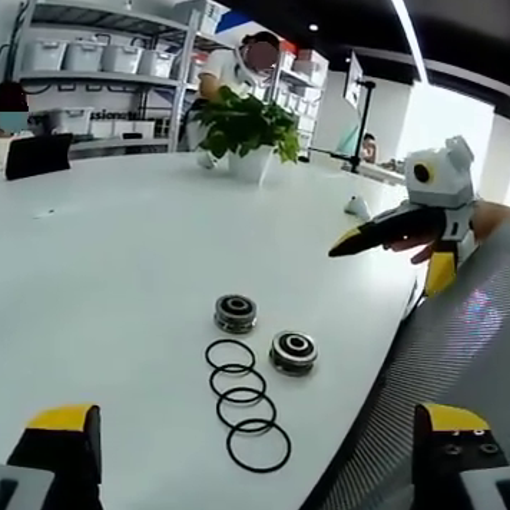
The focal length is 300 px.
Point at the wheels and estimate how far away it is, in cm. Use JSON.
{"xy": [234, 314], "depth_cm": 27.9}
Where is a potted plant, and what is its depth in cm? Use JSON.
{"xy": [247, 131], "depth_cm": 85.6}
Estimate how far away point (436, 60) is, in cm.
339.9
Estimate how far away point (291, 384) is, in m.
0.238
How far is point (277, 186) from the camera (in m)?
0.940
